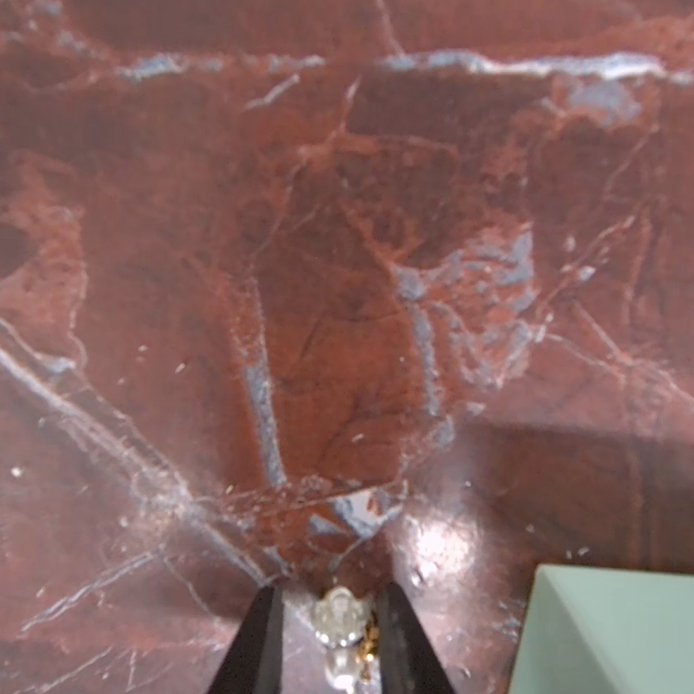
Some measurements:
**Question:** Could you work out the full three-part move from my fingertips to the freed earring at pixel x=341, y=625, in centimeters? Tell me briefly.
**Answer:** 0.2 centimeters right, 0.1 centimeters down and 0.2 centimeters back, gripper frame.

